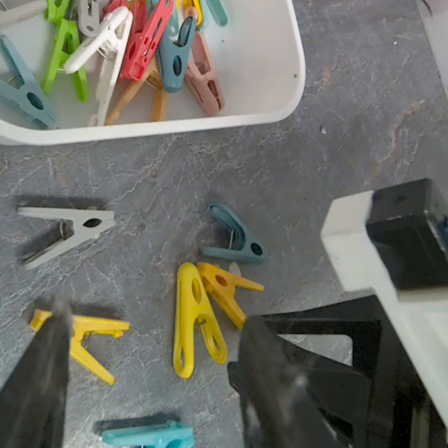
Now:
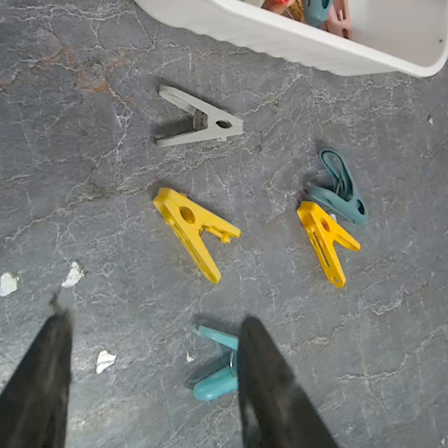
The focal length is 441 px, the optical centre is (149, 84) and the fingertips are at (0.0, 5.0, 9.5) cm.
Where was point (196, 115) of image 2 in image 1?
[62, 224]
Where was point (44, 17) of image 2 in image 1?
out of view
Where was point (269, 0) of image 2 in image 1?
[121, 81]
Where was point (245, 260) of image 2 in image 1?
[144, 344]
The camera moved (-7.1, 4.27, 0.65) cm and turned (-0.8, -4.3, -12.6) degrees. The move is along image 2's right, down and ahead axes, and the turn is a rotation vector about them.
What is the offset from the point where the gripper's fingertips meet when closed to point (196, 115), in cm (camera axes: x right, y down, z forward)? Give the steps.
Match in image 1: (62, 224)
Lens distortion: small
Corrected for the turn = (62, 224) rotated by (0.8, 4.3, 12.6) degrees = (69, 197)
Parallax in x = 69 - 196 = -127 px
Pixels from centre = 69 - 149 = -80 px
Depth = (focal length * move right - pixels from centre * move ahead) / parallax = (441 * (-7.1) - (-80) * 0.65) / (-127) = (-3131.1 - (-52)) / (-127) = -3079.1 / (-127) = 24.2 cm
Right of the camera = (x - centre x) * depth / focal length = (196 - 149) * 24.2 / 441 = 2.6 cm
Down from the camera = (y - centre y) * depth / focal length = (115 - 84) * 24.2 / 441 = 1.7 cm
From the fingertips = (right, down, depth) - fingertips = (2.6, 1.7, 24.2) - (0.0, 5.0, 9.5) = (2.6, -3.3, 14.7) cm
Between the fingers? no
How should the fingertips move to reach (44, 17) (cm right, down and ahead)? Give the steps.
Match in image 1: out of view, so can't triangulate
Depth by eye ≈ 21.3 cm
Right of the camera ≈ -5.1 cm
Down from the camera ≈ -3.0 cm
From the fingertips = (right, down, depth) - fingertips = (-5.1, -3.0, 21.3) - (0.0, 5.0, 9.5) = (-5.1, -8.0, 11.8) cm
Between the fingers? no
